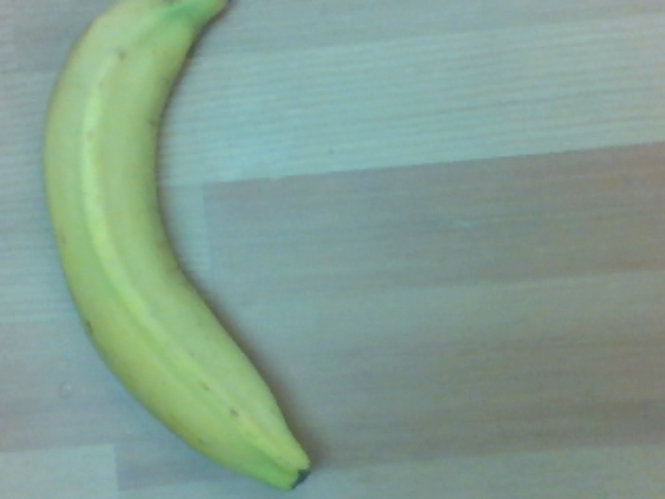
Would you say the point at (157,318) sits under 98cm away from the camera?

Yes.

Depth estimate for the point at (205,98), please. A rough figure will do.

Around 45cm.

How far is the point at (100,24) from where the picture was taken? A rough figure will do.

Around 44cm.

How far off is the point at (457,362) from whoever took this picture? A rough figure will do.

Around 45cm.

